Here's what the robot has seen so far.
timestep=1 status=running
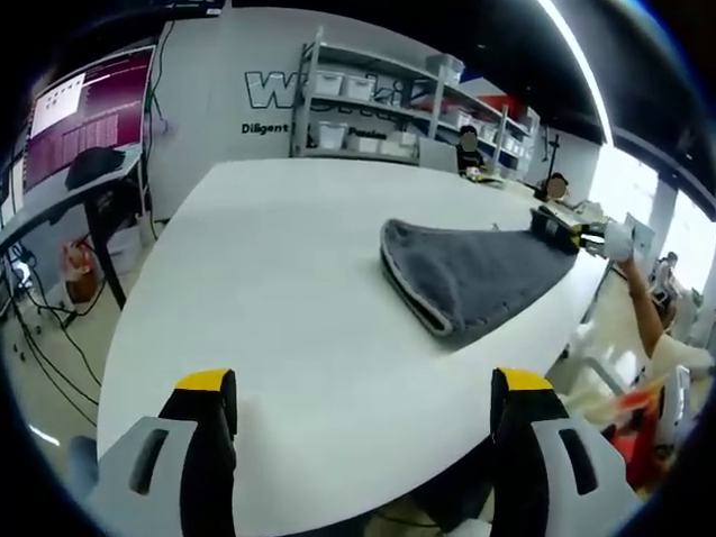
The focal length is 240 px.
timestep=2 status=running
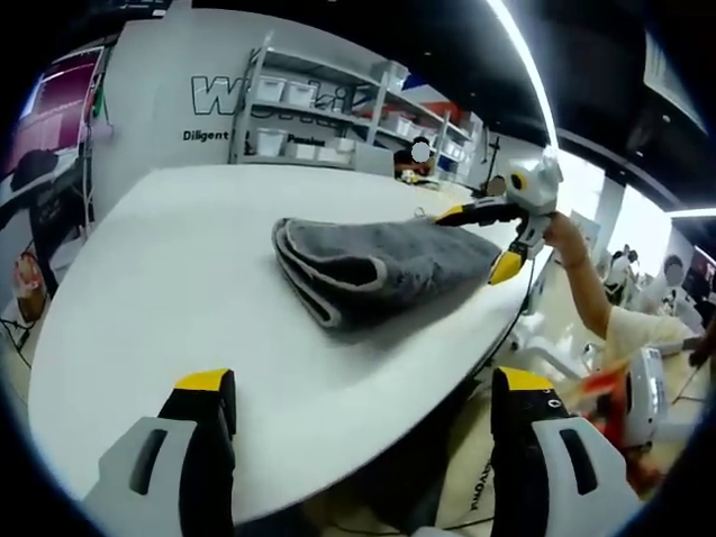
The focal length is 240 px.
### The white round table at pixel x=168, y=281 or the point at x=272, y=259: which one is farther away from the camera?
point at x=272, y=259

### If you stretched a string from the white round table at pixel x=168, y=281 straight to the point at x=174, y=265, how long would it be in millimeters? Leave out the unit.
33

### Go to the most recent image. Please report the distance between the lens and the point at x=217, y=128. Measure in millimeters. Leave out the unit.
1916

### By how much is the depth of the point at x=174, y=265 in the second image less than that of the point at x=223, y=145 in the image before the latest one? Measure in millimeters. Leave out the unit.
1814

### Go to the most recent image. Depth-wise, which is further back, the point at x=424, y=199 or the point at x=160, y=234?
point at x=424, y=199

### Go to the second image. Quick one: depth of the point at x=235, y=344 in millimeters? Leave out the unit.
143

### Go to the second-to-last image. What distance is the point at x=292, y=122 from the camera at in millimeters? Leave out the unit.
2257

